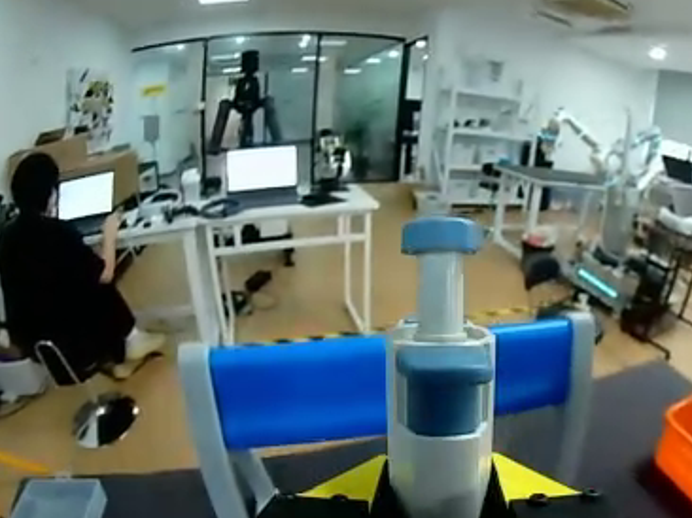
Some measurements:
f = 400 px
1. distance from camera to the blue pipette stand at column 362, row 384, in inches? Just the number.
9.9
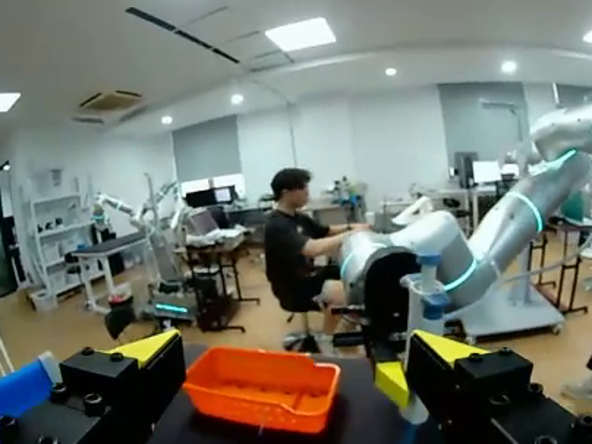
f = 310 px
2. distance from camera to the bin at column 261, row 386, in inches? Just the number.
24.4
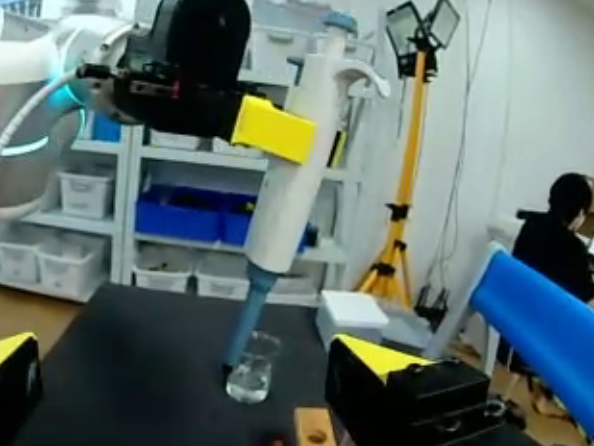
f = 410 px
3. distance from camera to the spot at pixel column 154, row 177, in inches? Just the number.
93.8
